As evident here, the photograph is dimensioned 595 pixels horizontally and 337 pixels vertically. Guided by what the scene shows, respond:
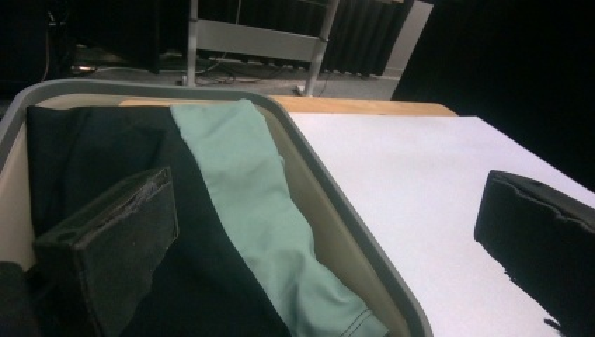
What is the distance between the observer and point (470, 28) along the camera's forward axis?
53.08 inches

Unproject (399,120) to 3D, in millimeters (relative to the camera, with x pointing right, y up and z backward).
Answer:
(193, 91, -569)

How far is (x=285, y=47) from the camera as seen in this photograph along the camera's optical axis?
1767 mm

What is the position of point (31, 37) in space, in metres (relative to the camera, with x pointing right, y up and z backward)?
(-0.948, 0.471, -1.082)

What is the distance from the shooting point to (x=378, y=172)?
407mm

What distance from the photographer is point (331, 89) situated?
2.246 metres

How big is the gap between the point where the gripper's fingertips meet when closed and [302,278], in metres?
0.083

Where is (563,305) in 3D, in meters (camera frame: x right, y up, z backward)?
(0.056, -0.029, -0.063)

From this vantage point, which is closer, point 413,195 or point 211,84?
point 413,195

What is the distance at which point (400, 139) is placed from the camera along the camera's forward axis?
50.1 centimetres

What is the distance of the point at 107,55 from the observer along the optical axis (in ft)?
5.897

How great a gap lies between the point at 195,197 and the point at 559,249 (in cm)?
16.3

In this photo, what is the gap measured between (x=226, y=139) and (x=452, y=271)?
0.254 metres

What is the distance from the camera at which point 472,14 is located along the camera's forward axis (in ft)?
4.326

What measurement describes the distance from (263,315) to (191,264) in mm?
49

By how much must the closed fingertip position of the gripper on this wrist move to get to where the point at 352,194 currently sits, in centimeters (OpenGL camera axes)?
(5.5, -2.3, -24.2)

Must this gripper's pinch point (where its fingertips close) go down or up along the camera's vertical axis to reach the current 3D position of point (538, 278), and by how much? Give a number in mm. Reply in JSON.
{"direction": "down", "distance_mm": 18}

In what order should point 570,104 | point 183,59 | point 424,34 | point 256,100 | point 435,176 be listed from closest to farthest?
point 256,100 < point 435,176 < point 570,104 < point 424,34 < point 183,59

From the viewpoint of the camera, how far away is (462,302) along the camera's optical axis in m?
0.273

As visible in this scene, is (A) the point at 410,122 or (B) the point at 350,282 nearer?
(B) the point at 350,282

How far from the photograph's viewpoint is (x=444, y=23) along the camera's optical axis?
1.375 m

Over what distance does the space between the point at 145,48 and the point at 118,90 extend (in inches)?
57.61

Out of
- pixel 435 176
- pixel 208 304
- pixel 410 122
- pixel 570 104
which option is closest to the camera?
pixel 208 304

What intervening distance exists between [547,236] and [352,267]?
0.420 ft

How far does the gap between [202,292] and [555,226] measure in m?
0.153

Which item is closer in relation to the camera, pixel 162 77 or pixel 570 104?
pixel 570 104

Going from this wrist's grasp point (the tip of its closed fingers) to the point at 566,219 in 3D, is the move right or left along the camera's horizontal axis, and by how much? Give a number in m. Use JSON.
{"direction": "right", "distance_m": 0.046}
